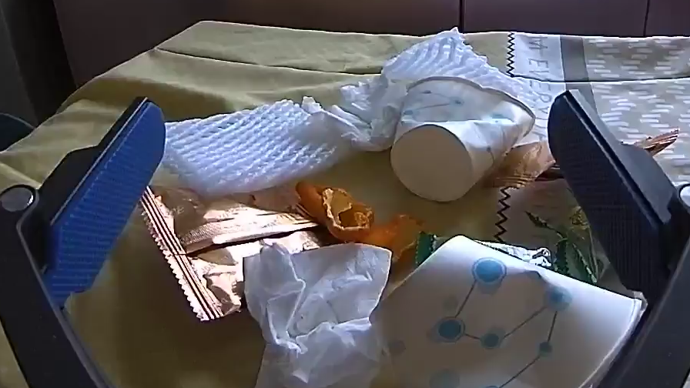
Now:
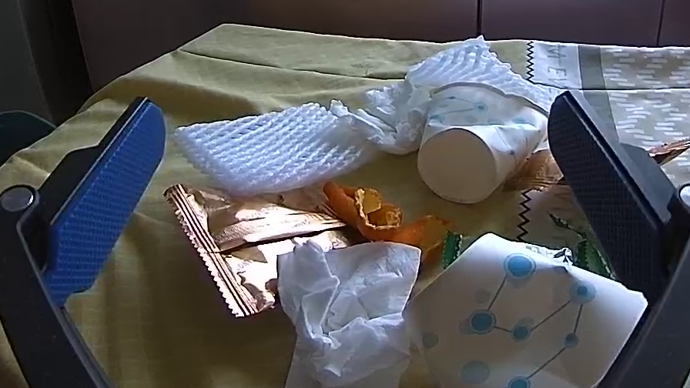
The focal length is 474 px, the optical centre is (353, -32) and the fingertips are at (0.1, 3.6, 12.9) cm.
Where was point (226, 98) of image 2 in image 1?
[201, 96]
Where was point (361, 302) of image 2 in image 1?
[330, 305]
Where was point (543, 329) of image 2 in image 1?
[515, 337]
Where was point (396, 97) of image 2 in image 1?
[372, 92]
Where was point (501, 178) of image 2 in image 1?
[478, 175]
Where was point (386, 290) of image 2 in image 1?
[355, 293]
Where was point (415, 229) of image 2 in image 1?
[387, 229]
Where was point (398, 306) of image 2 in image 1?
[367, 310]
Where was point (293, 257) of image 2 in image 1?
[259, 259]
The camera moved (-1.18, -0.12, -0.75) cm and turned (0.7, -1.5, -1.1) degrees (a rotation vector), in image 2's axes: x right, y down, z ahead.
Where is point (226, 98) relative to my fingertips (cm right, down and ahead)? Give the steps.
Same point in image 1: (201, 96)
Lens distortion: too large to triangulate
Depth: about 36.6 cm
Right of the camera: about -10.4 cm
Down from the camera: about 10.5 cm
From the fingertips = (right, down, depth) - fingertips = (-10.4, 10.5, 36.6) - (0.1, 3.6, 12.9) = (-10.5, 6.9, 23.7) cm
Would closing now pinch that exact spot? no
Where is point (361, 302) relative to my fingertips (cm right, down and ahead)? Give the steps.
Same point in image 1: (330, 305)
Lens distortion: too large to triangulate
Depth: about 16.3 cm
Right of the camera: about 0.3 cm
Down from the camera: about 14.0 cm
From the fingertips = (right, down, depth) - fingertips = (0.3, 14.0, 16.3) - (0.1, 3.6, 12.9) = (0.2, 10.4, 3.4) cm
Would closing now pinch that exact spot? no
